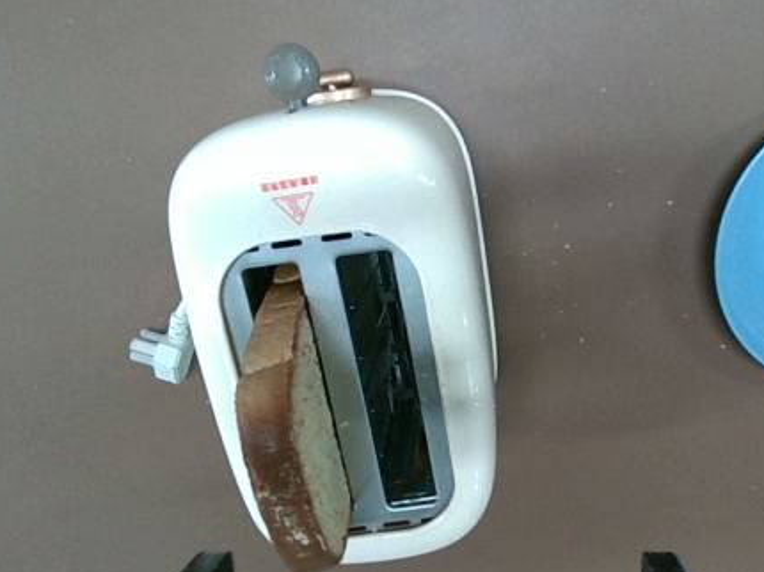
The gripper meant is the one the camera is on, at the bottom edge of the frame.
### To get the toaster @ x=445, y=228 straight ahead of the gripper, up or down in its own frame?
Up.

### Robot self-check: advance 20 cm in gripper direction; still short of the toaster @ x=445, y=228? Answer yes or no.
No.

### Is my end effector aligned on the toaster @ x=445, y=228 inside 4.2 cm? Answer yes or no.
No.

